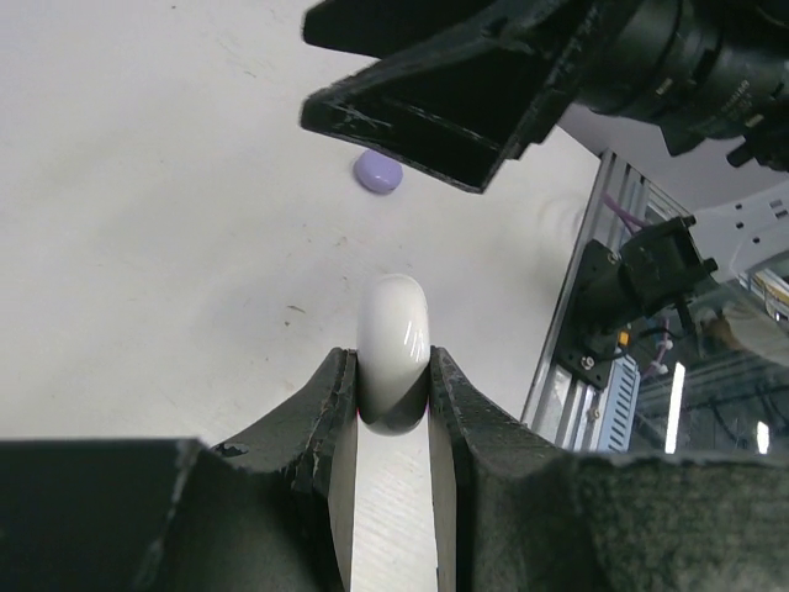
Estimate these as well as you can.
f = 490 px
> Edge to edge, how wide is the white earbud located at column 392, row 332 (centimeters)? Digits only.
1.9
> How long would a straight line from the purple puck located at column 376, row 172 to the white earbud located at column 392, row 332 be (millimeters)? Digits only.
387
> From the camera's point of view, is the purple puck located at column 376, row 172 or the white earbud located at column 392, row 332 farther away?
purple puck
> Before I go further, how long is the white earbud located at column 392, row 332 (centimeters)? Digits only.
4.6
